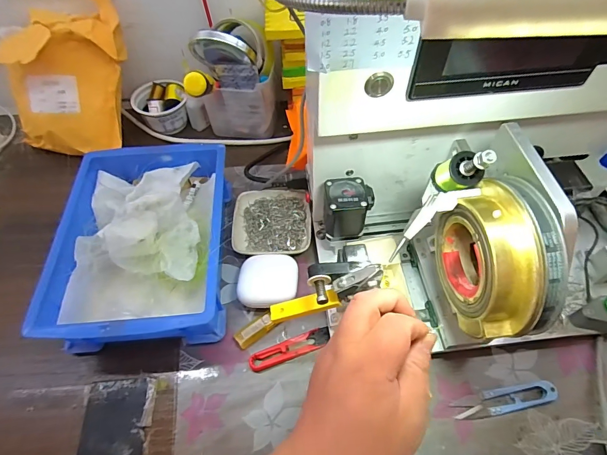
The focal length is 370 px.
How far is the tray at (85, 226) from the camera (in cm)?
43.6
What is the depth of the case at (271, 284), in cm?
42.6
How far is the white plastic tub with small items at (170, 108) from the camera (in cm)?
57.8
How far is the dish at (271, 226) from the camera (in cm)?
47.4
